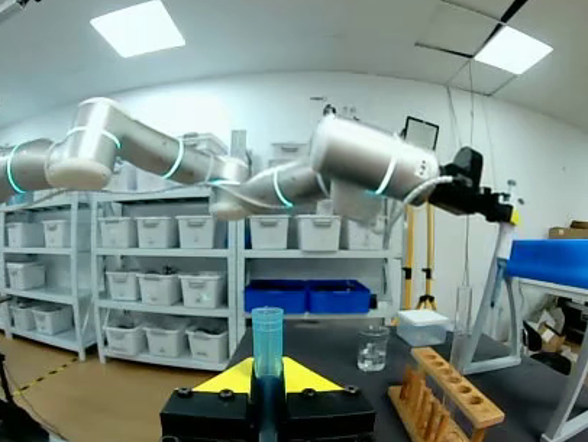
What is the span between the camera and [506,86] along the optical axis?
242.5 cm

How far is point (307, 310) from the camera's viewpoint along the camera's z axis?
1.993 metres

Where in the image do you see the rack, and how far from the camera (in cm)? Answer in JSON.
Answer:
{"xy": [445, 412], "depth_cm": 27.6}

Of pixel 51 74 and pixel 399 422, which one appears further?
pixel 51 74

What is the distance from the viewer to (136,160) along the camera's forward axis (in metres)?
0.605

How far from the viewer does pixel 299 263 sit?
257.4cm

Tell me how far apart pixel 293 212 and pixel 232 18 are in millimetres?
1631

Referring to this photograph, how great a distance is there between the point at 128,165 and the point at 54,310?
5.258 feet

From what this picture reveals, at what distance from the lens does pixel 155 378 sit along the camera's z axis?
1.854 m

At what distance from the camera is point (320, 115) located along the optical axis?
2.645m

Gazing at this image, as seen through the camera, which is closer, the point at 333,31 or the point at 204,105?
the point at 333,31

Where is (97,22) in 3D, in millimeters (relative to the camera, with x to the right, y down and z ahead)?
(-1373, -1513, 1540)

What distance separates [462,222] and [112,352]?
3.256 metres

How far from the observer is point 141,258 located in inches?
98.59

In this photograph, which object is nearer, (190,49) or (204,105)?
(190,49)

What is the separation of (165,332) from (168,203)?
111.0 cm

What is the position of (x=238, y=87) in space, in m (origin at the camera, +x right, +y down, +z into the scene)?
(-0.502, -1.270, 2.669)

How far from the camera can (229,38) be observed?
2132 millimetres
